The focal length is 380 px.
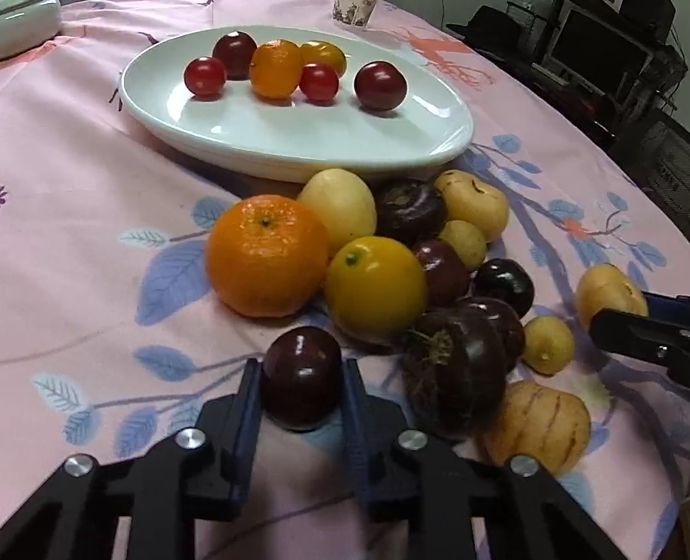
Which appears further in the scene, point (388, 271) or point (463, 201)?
point (463, 201)

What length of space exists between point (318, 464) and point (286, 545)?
0.096 ft

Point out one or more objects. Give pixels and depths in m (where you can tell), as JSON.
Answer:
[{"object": "dark plum", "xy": [301, 378], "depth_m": 0.107}, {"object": "paper cup", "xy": [356, 1], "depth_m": 0.432}, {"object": "white oval plate", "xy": [239, 132], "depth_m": 0.214}, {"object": "pale lidded jar", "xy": [20, 22]}]

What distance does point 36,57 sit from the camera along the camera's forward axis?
10.87 inches

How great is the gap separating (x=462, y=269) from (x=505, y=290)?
0.079 ft

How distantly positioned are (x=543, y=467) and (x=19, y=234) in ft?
0.750

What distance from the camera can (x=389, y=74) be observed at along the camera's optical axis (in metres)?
0.251

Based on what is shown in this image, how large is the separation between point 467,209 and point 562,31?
1.630m

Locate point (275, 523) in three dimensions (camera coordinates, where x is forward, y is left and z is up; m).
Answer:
(0.095, 0.019, -0.074)

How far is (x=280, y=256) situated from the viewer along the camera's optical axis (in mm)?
122

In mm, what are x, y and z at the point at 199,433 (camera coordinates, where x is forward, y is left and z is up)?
(76, 33, -36)

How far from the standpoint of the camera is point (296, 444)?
0.114 m

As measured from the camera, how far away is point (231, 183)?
0.631 ft

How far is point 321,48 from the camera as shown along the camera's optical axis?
0.263 m

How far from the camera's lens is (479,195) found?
0.624ft

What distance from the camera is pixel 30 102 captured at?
0.690ft

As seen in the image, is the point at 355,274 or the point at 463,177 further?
the point at 463,177

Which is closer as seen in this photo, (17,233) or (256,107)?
(17,233)
